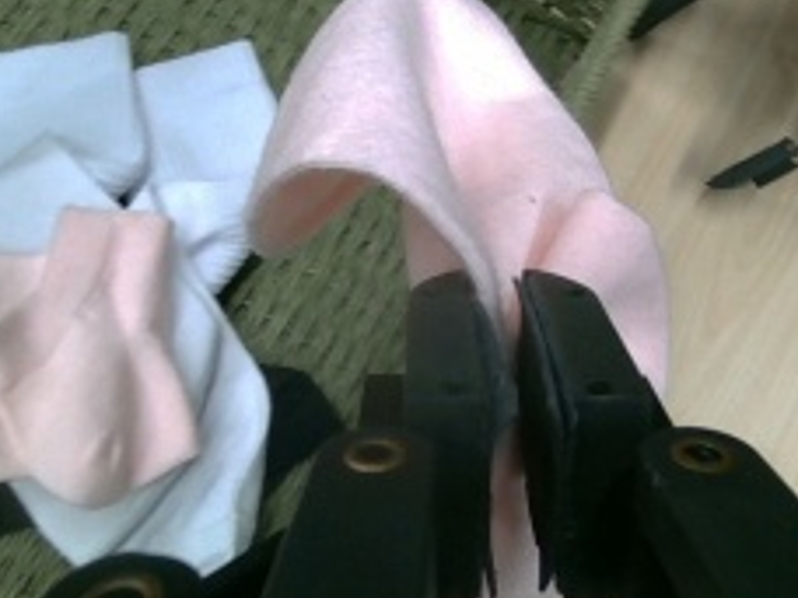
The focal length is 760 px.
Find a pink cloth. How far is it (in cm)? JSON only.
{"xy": [71, 396], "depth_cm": 22.4}
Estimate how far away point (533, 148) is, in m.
0.135
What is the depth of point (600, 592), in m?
0.082
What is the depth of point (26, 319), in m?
0.232
